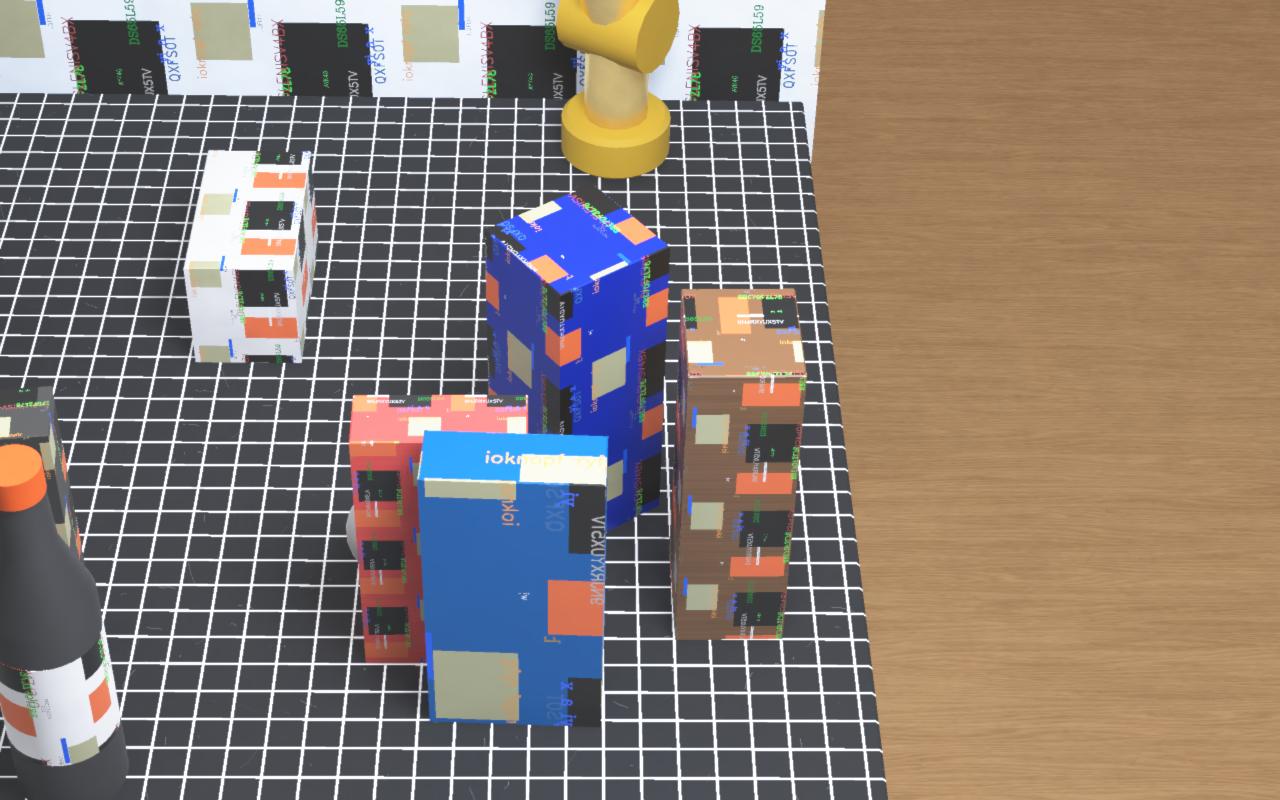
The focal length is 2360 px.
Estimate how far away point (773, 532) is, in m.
1.330
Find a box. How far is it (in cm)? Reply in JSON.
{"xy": [584, 333], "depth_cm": 133.2}
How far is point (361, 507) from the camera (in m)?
1.283
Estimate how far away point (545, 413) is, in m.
1.374
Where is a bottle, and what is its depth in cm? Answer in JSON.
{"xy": [52, 650], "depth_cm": 119.7}
